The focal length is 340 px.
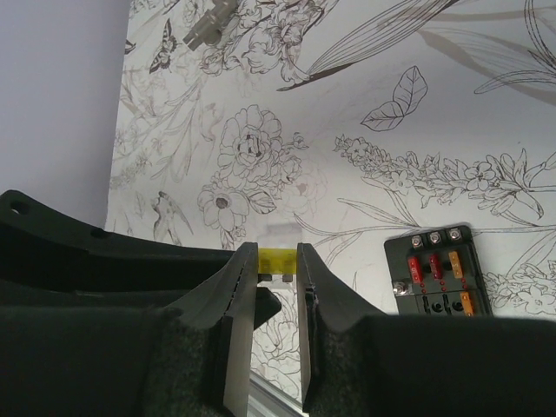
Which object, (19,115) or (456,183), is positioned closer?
(456,183)

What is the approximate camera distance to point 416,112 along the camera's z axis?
0.954 ft

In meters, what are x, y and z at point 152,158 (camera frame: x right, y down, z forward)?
(-0.209, -0.085, 0.555)

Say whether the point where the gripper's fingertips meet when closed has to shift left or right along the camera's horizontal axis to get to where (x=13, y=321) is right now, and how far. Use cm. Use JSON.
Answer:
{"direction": "left", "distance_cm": 2.1}

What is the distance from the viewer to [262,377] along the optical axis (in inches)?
15.55

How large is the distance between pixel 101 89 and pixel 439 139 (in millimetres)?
621

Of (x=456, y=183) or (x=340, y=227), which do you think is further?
(x=340, y=227)

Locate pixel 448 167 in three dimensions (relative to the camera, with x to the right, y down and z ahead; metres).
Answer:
(0.135, -0.035, 0.274)

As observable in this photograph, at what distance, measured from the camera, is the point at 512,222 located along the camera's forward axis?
0.246m

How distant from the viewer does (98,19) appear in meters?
0.615

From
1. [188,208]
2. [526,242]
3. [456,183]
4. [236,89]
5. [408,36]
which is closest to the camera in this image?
[526,242]

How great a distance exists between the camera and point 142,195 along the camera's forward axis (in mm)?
573

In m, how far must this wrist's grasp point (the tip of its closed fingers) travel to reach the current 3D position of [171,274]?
0.048

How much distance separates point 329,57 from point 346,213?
0.159m

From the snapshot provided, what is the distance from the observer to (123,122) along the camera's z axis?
61.8cm

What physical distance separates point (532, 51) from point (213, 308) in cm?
28.8

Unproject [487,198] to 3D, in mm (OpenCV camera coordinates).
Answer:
(156, -9, 256)

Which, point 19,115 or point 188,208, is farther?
point 19,115

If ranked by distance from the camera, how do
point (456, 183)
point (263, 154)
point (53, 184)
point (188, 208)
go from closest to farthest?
point (456, 183)
point (263, 154)
point (188, 208)
point (53, 184)

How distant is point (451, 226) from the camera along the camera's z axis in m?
0.272

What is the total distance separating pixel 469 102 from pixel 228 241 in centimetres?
30.1

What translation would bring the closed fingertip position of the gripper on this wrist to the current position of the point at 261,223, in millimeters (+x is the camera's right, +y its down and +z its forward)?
(-17, -3, 252)

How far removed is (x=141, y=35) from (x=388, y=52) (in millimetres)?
469

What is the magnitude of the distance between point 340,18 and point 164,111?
315mm

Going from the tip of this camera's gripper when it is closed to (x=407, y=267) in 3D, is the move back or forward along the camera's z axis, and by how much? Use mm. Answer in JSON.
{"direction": "forward", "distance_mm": 138}

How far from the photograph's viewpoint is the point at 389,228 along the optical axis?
304mm

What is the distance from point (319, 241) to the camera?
350 millimetres
